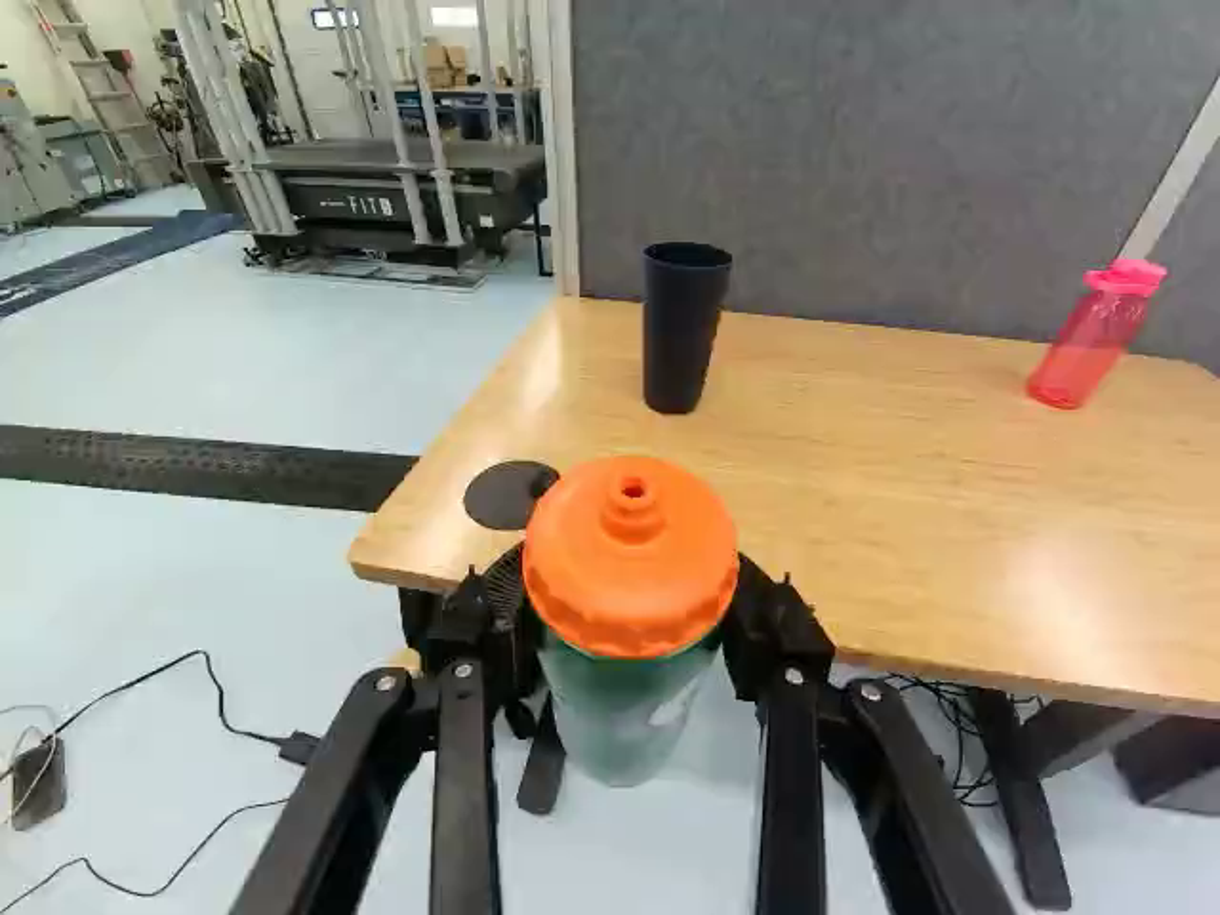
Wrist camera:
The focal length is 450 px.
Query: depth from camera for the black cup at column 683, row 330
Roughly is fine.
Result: 0.47 m from the camera.
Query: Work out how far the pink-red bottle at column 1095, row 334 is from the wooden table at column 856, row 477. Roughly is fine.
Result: Straight line: 0.36 m.
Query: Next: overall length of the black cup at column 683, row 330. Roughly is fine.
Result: I'd say 0.18 m.
